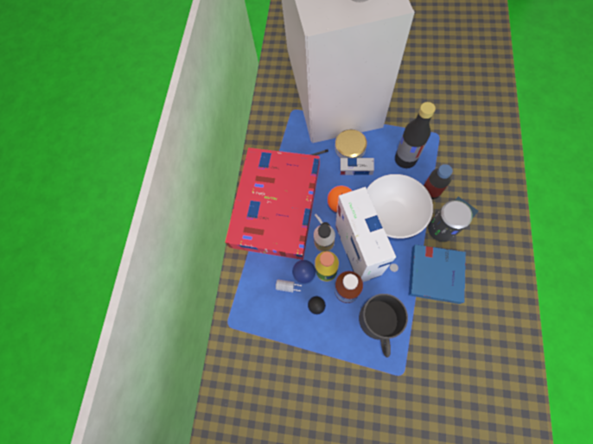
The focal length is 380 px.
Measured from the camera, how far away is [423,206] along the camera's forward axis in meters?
0.95

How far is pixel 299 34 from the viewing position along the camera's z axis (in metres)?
0.78

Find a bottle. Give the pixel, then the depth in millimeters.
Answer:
(324, 237), 869 millimeters

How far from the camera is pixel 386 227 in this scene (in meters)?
0.96

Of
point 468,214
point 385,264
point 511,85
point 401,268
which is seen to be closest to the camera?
point 385,264

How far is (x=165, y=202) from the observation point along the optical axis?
0.94 meters

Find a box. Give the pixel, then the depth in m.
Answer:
(437, 274), 0.892 m

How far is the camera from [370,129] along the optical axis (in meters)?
1.06

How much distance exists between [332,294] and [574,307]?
126.2cm

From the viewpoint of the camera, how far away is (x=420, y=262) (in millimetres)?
904

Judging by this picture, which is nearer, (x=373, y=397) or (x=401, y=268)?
(x=373, y=397)

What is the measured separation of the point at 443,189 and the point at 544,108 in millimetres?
1396

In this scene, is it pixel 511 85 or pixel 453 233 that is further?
pixel 511 85

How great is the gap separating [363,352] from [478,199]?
48.3cm

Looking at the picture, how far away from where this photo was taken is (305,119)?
1.08m

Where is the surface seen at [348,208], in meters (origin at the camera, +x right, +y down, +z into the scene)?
(0.107, -0.027, 0.772)

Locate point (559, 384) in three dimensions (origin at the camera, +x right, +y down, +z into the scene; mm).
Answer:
(1015, 628, 1517)

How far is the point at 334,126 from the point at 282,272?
41.1 centimetres

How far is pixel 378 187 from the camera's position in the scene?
0.97m
